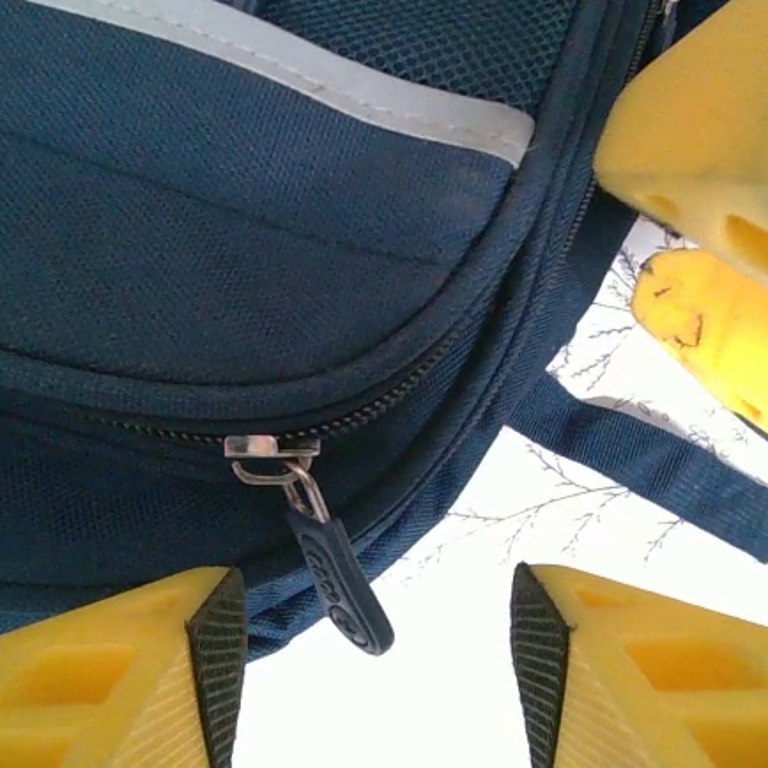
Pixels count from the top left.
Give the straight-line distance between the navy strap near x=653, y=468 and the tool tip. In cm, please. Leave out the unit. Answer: 17.3
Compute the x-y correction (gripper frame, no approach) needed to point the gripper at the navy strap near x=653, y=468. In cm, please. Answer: right by 9.7 and down by 7.0
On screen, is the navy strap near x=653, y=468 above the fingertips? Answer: yes
